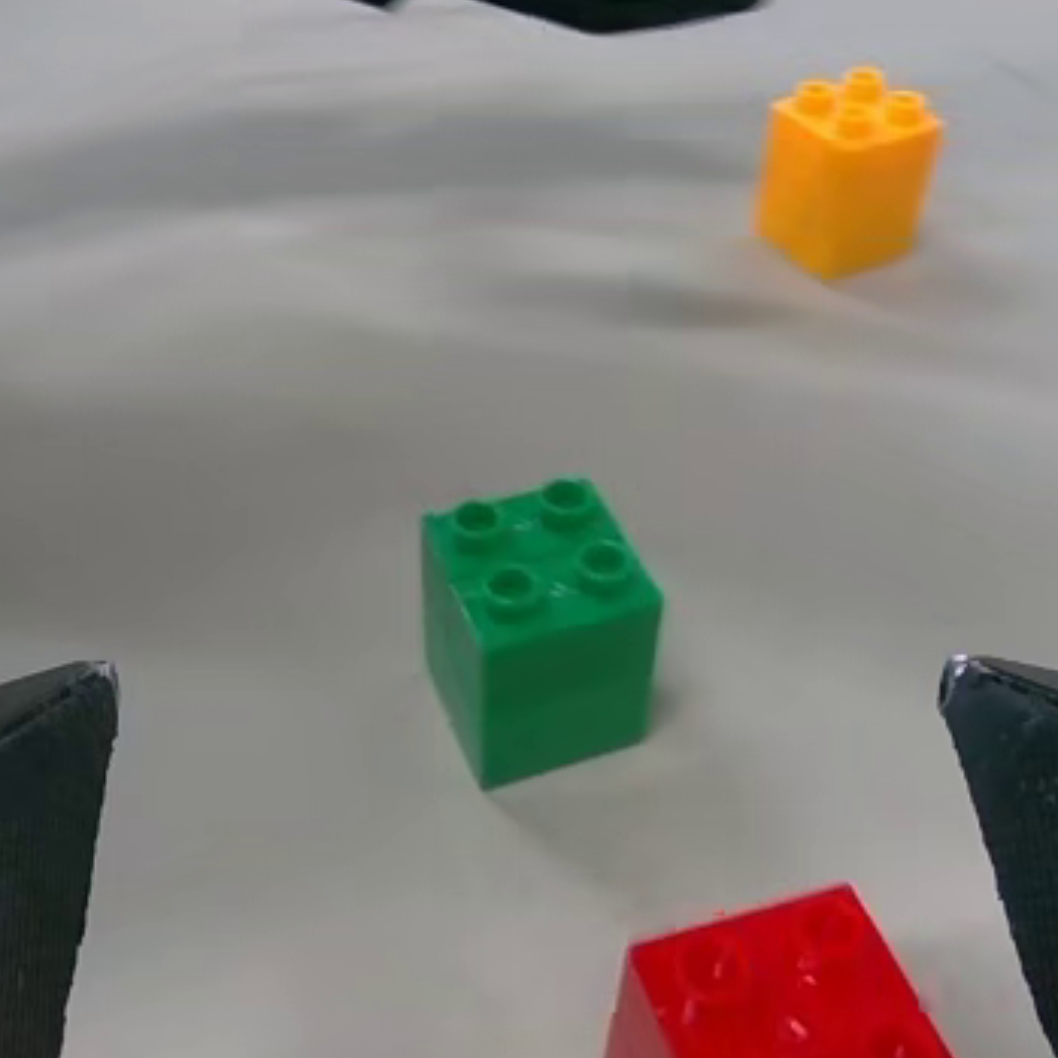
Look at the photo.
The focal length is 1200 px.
After trading the spots of the green cube at (538,592) and the yellow cube at (853,143), which way would the green cube at (538,592) have moved in the picture, left or right? Right
Between the yellow cube at (853,143) and the green cube at (538,592), which has the larger pixel column number, counting from the image's left edge: the yellow cube at (853,143) or the green cube at (538,592)? The yellow cube
